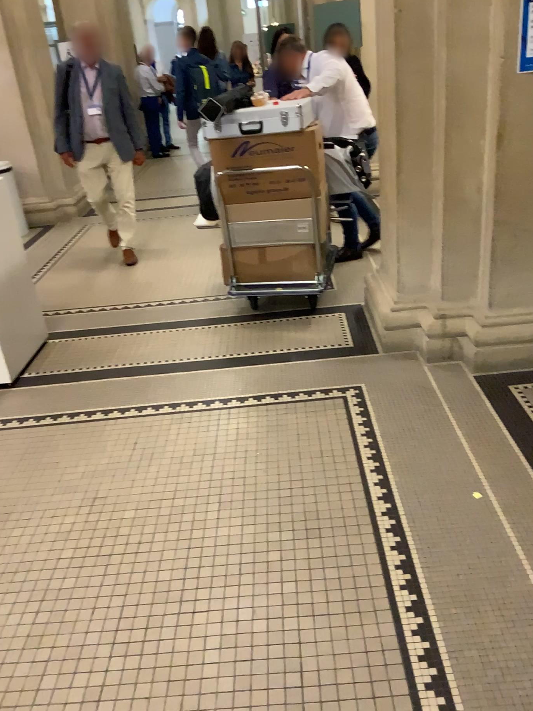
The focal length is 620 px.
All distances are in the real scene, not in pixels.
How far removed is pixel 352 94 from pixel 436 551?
9.30 feet

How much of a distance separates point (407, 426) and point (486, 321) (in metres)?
0.72

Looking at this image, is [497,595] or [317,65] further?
[317,65]

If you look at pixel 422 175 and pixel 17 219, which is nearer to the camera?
pixel 422 175

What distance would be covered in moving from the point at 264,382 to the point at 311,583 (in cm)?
133

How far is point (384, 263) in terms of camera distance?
10.5 ft

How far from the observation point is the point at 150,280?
471 cm

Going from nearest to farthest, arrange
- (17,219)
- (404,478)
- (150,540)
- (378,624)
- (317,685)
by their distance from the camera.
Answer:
1. (317,685)
2. (378,624)
3. (150,540)
4. (404,478)
5. (17,219)

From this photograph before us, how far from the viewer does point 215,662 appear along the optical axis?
5.60ft

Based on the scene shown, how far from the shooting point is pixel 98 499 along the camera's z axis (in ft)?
7.88

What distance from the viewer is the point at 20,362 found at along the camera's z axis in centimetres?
350

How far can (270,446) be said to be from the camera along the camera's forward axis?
2608 mm

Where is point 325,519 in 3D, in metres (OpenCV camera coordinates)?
(0.21, 0.57, 2.17)

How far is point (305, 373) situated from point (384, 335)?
0.51m

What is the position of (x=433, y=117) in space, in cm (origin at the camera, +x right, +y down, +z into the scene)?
(75, -106, 276)

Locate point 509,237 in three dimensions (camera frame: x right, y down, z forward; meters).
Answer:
(1.08, -0.53, 2.76)

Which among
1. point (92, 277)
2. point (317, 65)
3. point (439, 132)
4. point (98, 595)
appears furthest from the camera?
point (92, 277)

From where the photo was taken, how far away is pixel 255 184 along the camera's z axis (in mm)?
3488

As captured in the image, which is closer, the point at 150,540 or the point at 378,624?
the point at 378,624

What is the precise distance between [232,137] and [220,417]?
5.20 feet

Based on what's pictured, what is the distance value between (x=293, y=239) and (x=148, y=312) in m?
1.15

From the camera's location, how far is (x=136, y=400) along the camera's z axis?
121 inches

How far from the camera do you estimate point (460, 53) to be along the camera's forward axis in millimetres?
2594
